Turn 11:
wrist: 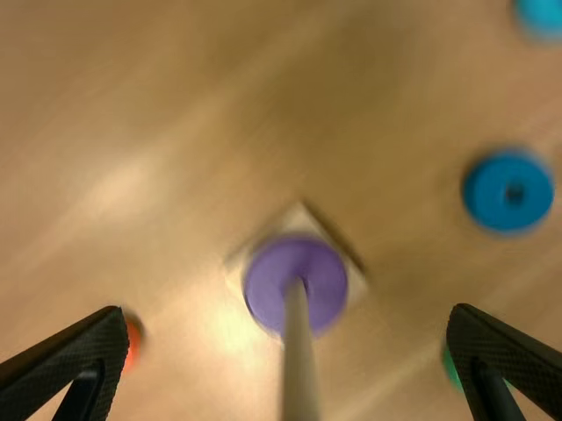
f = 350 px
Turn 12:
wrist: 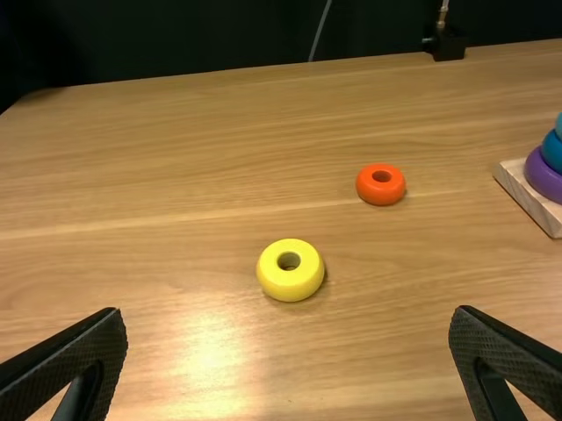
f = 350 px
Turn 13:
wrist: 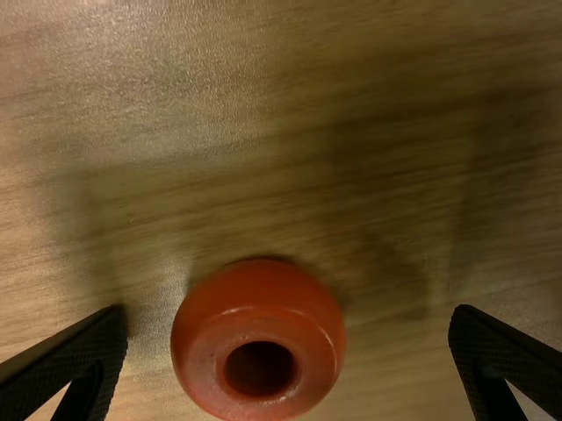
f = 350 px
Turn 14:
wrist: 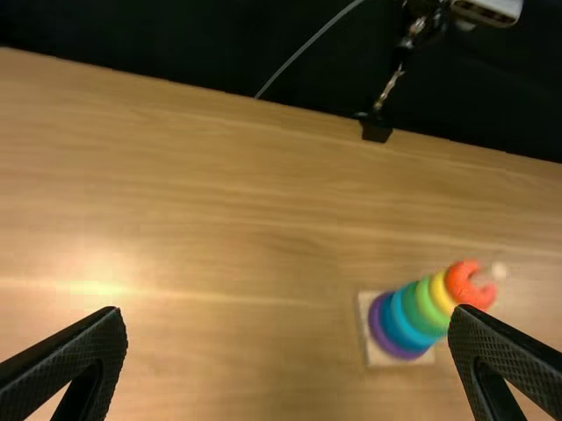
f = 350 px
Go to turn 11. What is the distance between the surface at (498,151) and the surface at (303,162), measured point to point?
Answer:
About 0.161m.
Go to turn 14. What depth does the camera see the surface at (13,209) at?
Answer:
I'd estimate 0.382m.
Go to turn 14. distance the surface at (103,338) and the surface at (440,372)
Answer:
Roughly 0.440m in a straight line.
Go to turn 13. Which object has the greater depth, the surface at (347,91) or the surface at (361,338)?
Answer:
the surface at (361,338)
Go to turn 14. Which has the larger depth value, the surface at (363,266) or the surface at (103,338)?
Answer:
The surface at (363,266), it's more distant.
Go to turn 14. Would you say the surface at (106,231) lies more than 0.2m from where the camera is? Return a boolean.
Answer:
true
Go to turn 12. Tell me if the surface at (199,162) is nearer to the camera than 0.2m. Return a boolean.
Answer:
false
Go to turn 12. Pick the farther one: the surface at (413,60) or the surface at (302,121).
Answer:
The farther one is the surface at (413,60).
